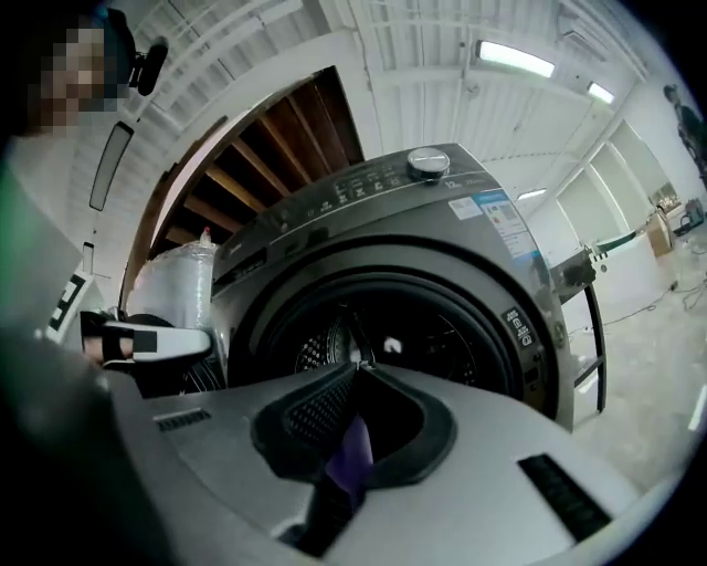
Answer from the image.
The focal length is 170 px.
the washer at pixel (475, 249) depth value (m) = 0.171
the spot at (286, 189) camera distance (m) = 1.485
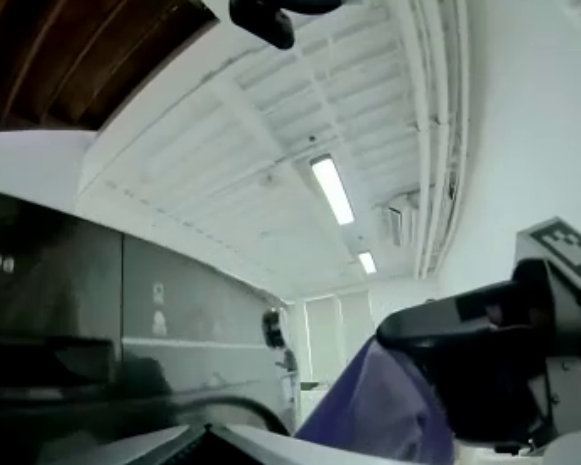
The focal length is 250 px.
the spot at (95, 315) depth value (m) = 0.134
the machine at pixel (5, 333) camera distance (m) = 0.076
